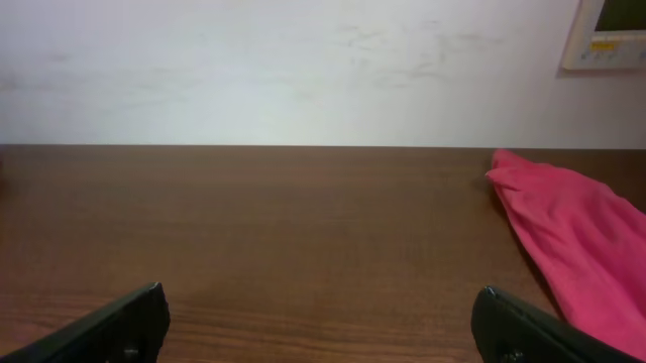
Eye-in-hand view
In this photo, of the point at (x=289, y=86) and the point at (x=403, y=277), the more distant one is the point at (x=289, y=86).
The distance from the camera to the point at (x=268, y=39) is 0.548 metres.
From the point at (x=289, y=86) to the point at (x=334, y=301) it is 0.400 metres.
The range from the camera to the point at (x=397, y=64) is 0.550 metres.
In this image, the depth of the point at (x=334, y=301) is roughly 0.308 metres.
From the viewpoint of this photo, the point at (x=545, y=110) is 0.564 metres away.
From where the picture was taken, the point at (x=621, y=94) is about 0.541 metres away.
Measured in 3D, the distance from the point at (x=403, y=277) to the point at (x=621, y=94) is 0.526 metres.
